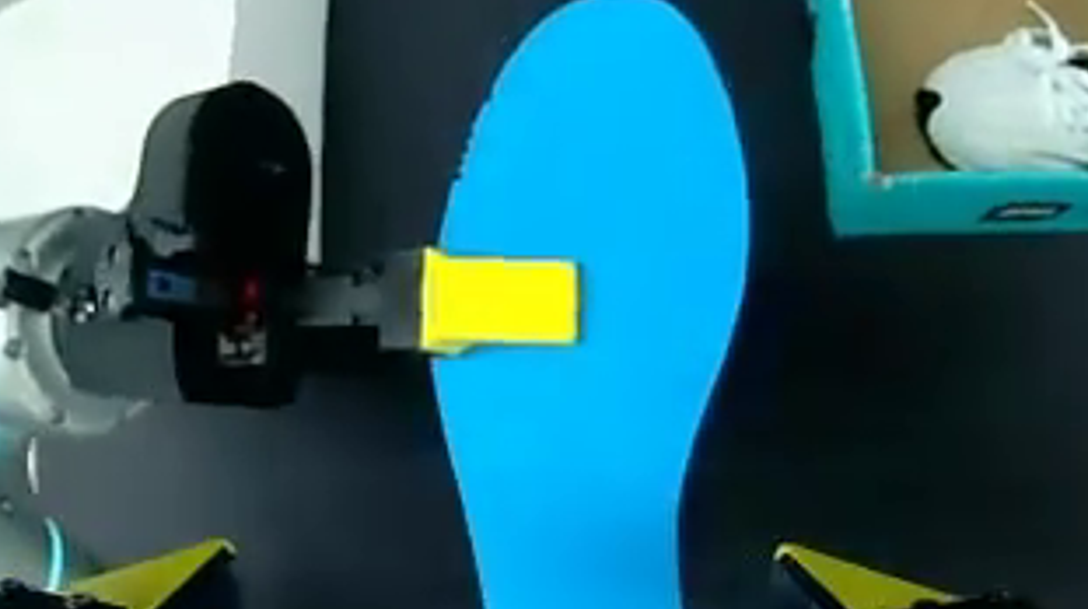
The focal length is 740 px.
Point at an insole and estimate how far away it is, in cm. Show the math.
Position in the image: (599, 155)
Edge pixels: (443, 404), (702, 418)
Apparent span = sqrt((702 - 443)**2 + (418 - 404)**2) = 259 px
Real span ~ 7.2 cm
Depth = focal length * real span / apparent span = 740 * 7.2 / 259 = 20.6 cm
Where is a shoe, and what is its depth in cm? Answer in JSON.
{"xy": [1037, 99], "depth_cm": 38.0}
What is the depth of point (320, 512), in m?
0.589
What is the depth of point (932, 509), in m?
0.449
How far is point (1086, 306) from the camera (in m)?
0.424
